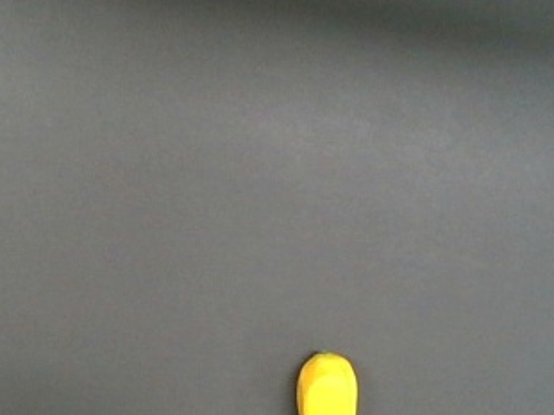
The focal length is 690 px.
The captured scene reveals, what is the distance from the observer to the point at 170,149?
608 mm

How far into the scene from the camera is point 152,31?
60.5 centimetres

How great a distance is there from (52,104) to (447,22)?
0.35 m

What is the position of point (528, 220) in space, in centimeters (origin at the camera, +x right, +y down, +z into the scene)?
(22.3, 1.3, 63.5)

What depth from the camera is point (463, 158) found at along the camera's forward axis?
62.9 centimetres

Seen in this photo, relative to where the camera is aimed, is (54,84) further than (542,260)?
No

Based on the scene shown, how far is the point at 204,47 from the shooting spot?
609mm

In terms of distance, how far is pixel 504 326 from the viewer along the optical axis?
2.082 feet

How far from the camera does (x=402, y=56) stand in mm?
624

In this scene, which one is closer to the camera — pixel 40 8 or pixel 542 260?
pixel 40 8

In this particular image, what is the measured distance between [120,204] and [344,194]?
0.650 ft

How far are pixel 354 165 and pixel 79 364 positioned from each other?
304 mm

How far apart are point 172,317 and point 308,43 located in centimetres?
26.9

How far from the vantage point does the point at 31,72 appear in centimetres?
59.6

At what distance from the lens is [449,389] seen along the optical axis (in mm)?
631

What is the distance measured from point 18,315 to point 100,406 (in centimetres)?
11.2

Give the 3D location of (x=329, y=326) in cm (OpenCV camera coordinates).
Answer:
(4.7, 10.8, 62.1)

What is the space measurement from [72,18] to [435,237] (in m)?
0.37

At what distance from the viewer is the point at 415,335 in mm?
628

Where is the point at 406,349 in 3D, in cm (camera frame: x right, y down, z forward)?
(11.6, 12.9, 62.7)
